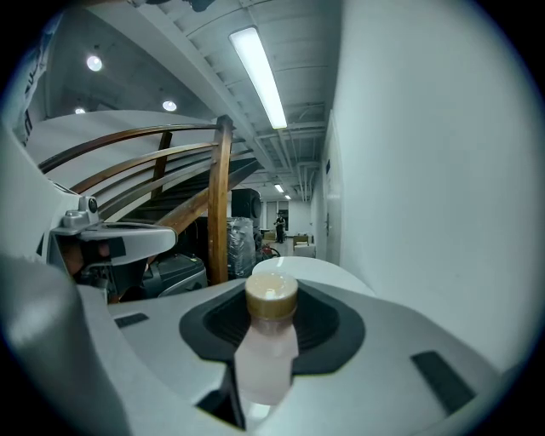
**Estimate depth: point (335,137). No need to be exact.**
Maybe 99 centimeters.

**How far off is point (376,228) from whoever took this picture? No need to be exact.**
Approximately 45 centimeters.

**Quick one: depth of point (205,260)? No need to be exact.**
That's 144 centimeters.

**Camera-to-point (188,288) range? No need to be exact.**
I'd say 74 centimeters.

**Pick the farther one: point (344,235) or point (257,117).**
Point (257,117), by depth.

